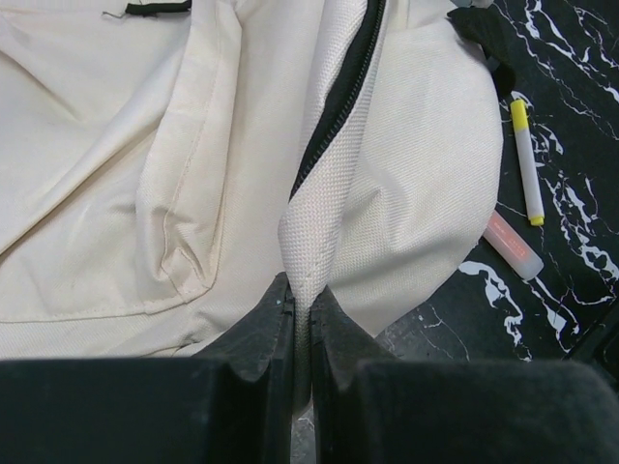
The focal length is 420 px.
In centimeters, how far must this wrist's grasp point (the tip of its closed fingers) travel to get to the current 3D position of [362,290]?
2.4

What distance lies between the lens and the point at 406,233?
152mm

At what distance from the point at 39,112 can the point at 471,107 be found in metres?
0.282

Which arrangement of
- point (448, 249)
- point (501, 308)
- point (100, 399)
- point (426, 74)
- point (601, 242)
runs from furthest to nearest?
point (601, 242), point (501, 308), point (426, 74), point (448, 249), point (100, 399)

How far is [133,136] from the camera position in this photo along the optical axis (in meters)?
0.287

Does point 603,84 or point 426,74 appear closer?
point 426,74

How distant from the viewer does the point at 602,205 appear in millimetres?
393

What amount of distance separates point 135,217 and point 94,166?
51 millimetres

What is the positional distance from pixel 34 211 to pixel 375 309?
23.5 cm

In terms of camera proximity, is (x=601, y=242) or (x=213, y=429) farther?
(x=601, y=242)

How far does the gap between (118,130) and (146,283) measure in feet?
0.352

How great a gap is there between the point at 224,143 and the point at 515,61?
31.4 centimetres

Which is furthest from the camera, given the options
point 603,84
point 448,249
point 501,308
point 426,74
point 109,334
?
point 603,84

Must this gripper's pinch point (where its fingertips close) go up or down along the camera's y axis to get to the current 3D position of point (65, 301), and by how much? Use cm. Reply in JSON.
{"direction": "down", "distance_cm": 2.6}

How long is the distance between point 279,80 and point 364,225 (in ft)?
0.648

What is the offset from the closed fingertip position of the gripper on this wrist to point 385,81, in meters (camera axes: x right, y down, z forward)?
(0.036, -0.085, 0.033)

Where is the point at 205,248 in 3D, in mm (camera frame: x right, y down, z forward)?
(-71, 12, 285)

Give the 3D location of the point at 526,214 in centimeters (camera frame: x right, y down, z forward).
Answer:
(19.5, -1.6, 37.4)

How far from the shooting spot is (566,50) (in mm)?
437

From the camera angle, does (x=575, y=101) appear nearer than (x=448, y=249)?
No

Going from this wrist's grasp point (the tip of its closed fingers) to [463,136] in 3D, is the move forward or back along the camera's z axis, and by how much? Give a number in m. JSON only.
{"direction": "forward", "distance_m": 0.030}

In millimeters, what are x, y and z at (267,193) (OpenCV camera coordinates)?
(-29, -27, 294)

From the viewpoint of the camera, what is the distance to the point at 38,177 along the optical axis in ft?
0.920

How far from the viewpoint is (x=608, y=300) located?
0.367 meters

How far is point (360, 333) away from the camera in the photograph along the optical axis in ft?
0.303

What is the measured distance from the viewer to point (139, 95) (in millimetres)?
292

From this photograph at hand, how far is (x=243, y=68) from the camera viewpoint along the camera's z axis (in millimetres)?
314
